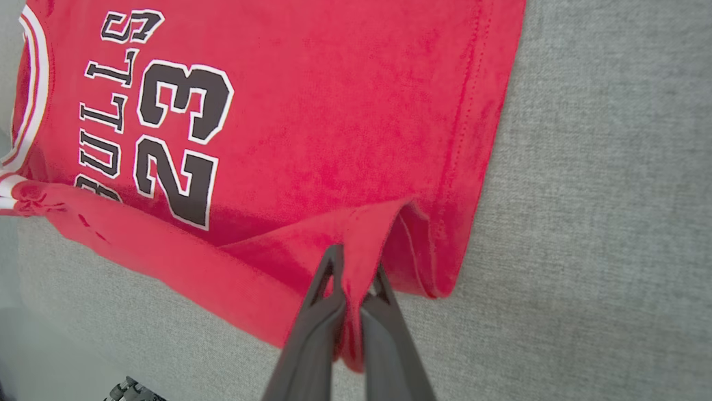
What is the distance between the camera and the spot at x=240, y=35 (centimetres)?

Approximately 18.4cm

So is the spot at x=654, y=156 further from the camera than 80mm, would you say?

Yes

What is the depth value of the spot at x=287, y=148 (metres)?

Approximately 0.166m

